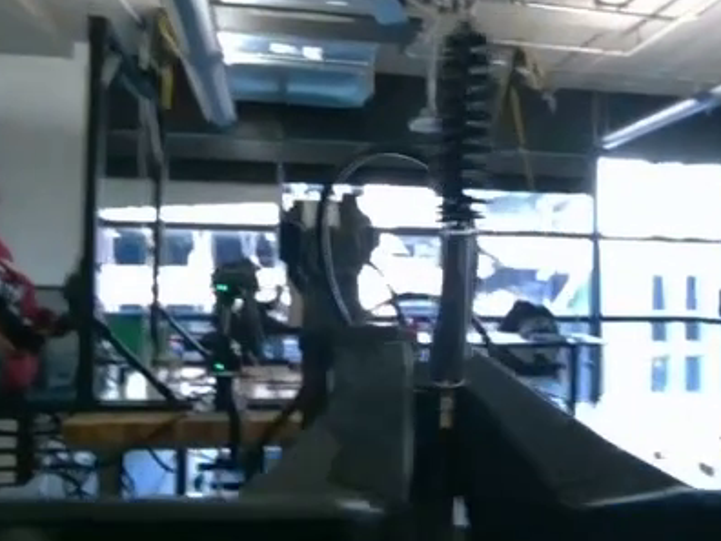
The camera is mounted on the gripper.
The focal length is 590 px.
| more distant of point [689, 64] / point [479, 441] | Point [689, 64]. |
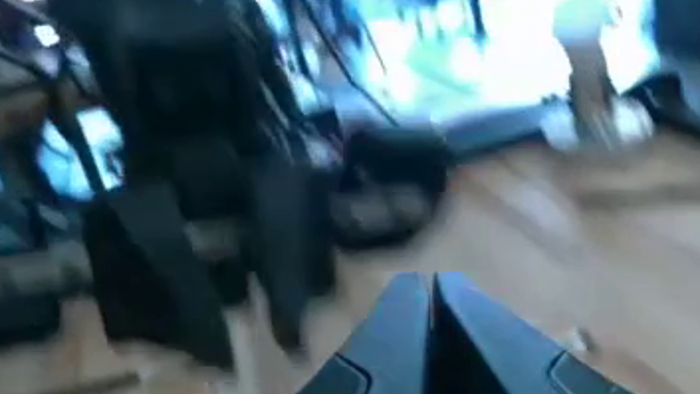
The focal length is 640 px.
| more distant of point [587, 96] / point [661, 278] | Point [587, 96]. |
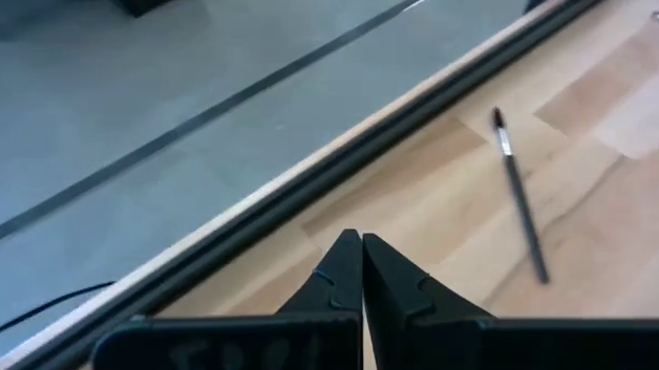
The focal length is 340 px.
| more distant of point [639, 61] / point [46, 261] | Point [46, 261]. |
